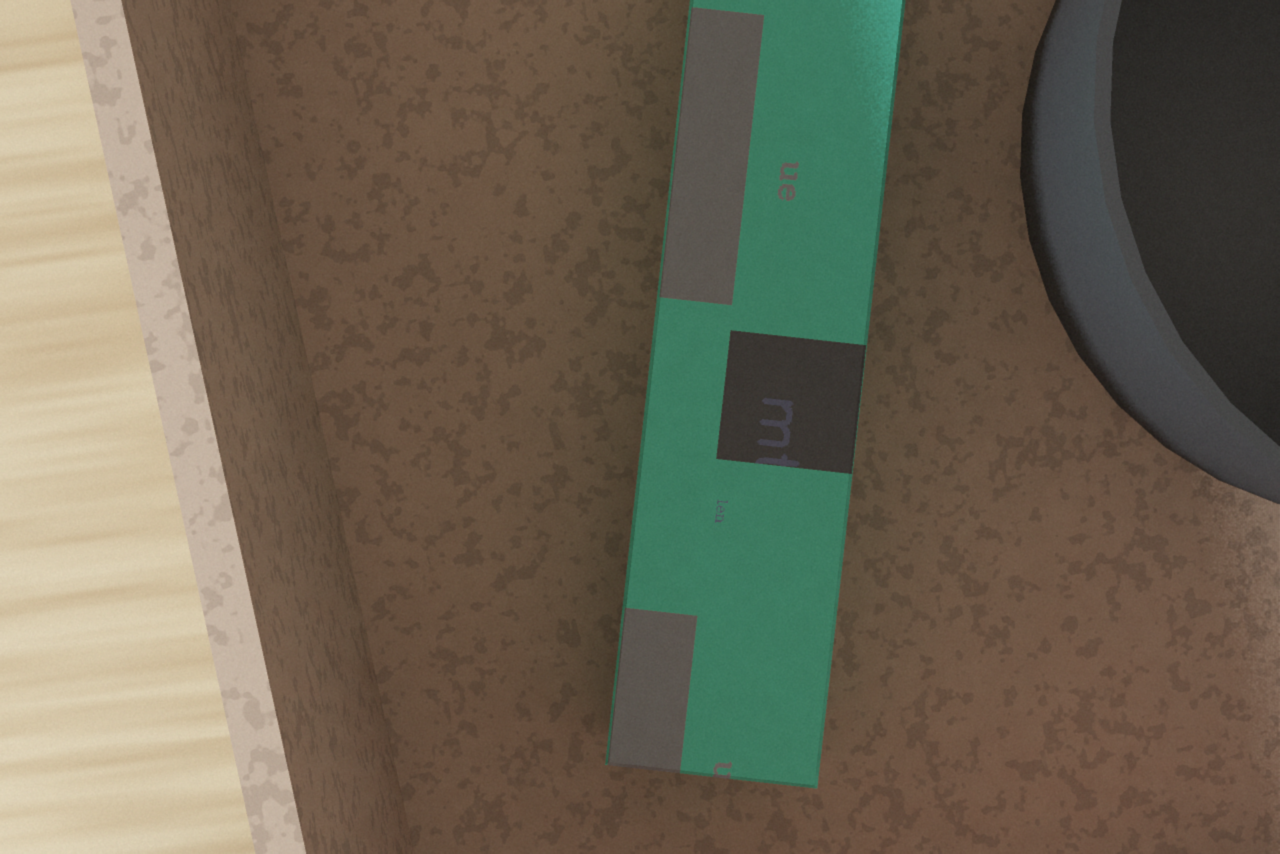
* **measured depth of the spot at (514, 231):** 49 centimetres
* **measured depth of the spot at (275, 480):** 42 centimetres
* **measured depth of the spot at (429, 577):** 49 centimetres
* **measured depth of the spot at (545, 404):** 49 centimetres
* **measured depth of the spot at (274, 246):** 47 centimetres
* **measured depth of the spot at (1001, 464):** 48 centimetres
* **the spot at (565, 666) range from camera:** 49 centimetres
